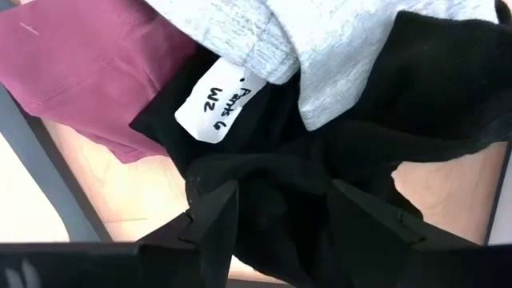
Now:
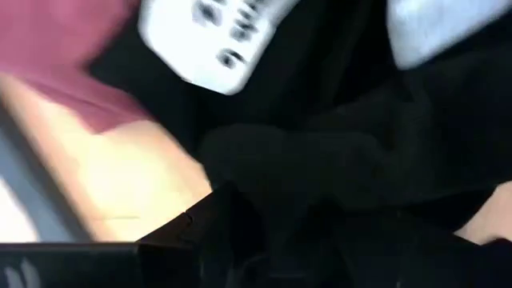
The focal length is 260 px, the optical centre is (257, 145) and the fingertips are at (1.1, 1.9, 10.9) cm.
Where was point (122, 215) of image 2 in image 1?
[134, 218]
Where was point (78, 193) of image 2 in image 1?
[101, 202]
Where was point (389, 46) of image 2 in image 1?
[302, 121]
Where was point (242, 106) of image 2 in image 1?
[223, 148]
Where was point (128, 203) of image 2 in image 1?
[139, 209]
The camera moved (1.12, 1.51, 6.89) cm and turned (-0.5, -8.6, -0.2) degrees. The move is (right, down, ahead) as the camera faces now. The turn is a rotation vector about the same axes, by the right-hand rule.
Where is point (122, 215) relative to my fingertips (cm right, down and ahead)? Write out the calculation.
In image 1: (134, 218)
Lens distortion: small
With the camera's turn undone = (134, 218) rotated by (0.5, 8.6, 0.2) degrees = (179, 211)
Disparity in x = 179 − 122 = 57 px
Pixels from centre = 179 − 257 = -78 px
Depth = (focal length × move right − pixels from centre × move ahead) / disparity = (260 × 1.12 − (-78) × 6.89) / 57 = (291.2 − (-537.42)) / 57 = 828.62 / 57 = 14.5 cm
Right of the camera = (x − centre x) × depth / focal length = (122 − 257) × 14.5 / 260 = -7.5 cm
Down from the camera = (y − centre y) × depth / focal length = (215 − 145) × 14.5 / 260 = 3.9 cm
Offset = (right, down, depth) − fingertips = (-7.5, 3.9, 14.5) − (1.1, 1.9, 10.9) = (-8.6, 2.0, 3.6) cm
Between the fingers? no
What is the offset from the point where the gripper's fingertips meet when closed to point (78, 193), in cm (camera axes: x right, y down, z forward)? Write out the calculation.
In image 1: (101, 202)
Lens distortion: small
With the camera's turn undone = (101, 202) rotated by (0.5, 8.6, 0.2) degrees = (150, 195)
Disparity in x = 150 − 78 = 72 px
Pixels from centre = 150 − 257 = -107 px
Depth = (focal length × move right − pixels from centre × move ahead) / disparity = (260 × 1.12 − (-107) × 6.89) / 72 = (291.2 − (-737.23)) / 72 = 1028.43 / 72 = 14.3 cm
Right of the camera ≈ -10.0 cm
Down from the camera ≈ 2.7 cm
Offset = (right, down, depth) − fingertips = (-10.0, 2.7, 14.3) − (1.1, 1.9, 10.9) = (-11.1, 0.8, 3.4) cm
Between the fingers? no
